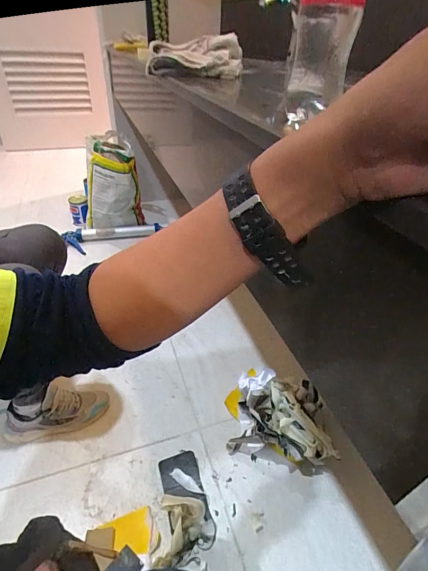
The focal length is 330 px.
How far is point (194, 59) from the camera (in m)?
0.599
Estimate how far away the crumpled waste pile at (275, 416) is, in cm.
91.2
